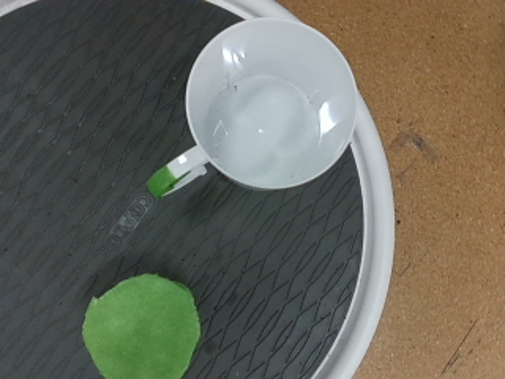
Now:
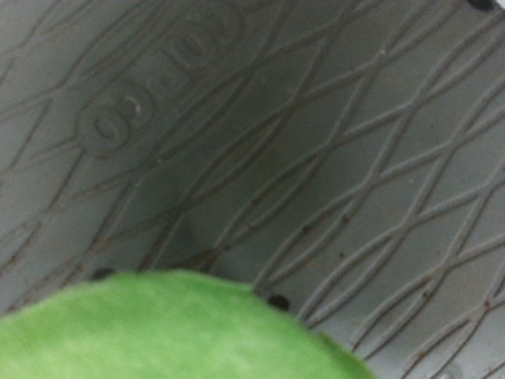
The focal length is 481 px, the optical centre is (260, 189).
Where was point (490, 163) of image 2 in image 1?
[236, 228]
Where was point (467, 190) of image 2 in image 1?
[230, 237]
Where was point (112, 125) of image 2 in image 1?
[116, 239]
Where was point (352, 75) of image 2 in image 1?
[189, 208]
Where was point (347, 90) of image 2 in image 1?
[188, 214]
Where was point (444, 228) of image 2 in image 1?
[225, 250]
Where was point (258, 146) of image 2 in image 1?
[163, 236]
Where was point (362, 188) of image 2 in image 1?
[198, 243]
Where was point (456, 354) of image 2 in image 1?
[236, 288]
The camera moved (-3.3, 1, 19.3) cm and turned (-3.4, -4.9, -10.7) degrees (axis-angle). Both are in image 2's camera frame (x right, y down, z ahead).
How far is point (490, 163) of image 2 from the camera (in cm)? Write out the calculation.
Match in image 1: (236, 228)
Lens distortion: small
Corrected for the turn = (236, 228) rotated by (3.4, 4.9, 10.7) degrees = (273, 198)
Parallax in x = 273 - 490 = -217 px
Pixels from centre = 273 - 260 = 13 px
Depth = (focal length * move right - pixels from centre * move ahead) / parallax = (481 * (-3.3) - 13 * 19.3) / (-217) = (-1587.3 - 250.9) / (-217) = -1838.2 / (-217) = 8.5 cm
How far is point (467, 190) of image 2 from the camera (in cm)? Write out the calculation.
Match in image 1: (230, 237)
Lens distortion: small
Corrected for the turn = (230, 237) rotated by (3.4, 4.9, 10.7) degrees = (265, 206)
Parallax in x = 265 - 467 = -202 px
Pixels from centre = 265 - 260 = 5 px
Depth = (focal length * move right - pixels from centre * move ahead) / parallax = (481 * (-3.3) - 5 * 19.3) / (-202) = (-1587.3 - 96.5) / (-202) = -1683.8 / (-202) = 8.3 cm
